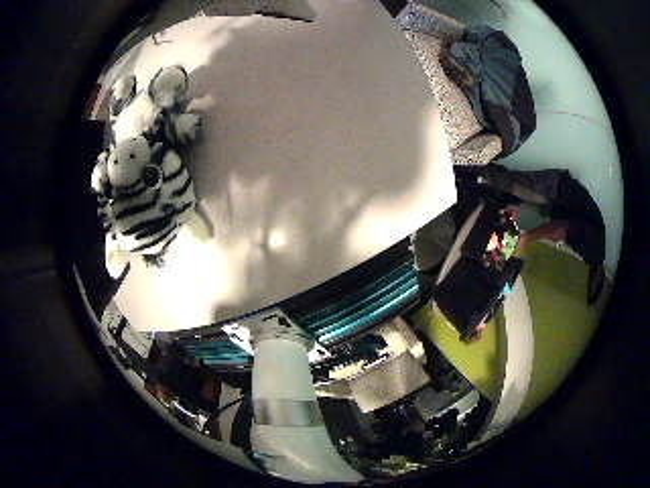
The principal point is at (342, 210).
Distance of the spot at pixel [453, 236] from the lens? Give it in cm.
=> Looks like 137.4 centimetres.
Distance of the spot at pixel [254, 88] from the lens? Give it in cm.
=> Looks like 10.3 centimetres.
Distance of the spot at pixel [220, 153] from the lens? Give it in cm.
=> Looks like 10.7 centimetres.
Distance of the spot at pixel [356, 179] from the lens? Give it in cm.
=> Looks like 15.0 centimetres.
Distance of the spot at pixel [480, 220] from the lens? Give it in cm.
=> Looks like 68.0 centimetres.
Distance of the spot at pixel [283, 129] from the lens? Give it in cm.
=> Looks like 12.0 centimetres.
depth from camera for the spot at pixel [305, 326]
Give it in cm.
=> 22.0 centimetres.
